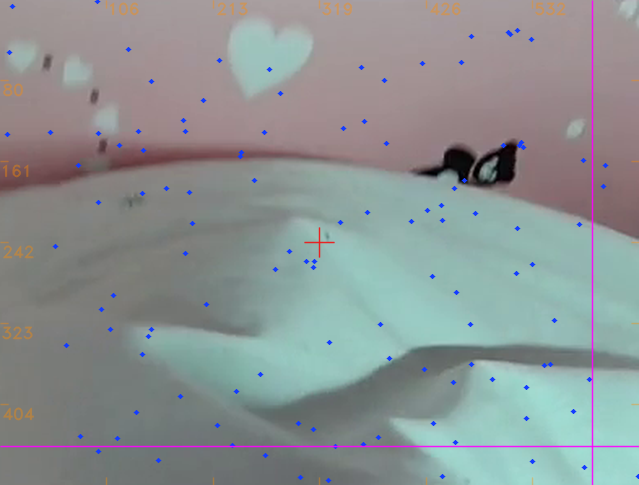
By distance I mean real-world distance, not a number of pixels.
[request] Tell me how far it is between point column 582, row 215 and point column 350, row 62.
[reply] 40.8 cm
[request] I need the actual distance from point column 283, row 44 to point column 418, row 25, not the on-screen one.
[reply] 11.6 cm
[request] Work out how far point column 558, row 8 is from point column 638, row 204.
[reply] 36.4 cm
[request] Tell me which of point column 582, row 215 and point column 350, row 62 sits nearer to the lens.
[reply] Point column 350, row 62
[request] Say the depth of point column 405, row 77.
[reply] 58.4 cm
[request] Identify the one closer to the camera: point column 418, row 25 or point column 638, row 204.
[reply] Point column 418, row 25
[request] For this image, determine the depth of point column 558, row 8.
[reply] 57.4 cm
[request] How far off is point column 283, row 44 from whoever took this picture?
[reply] 52.5 cm
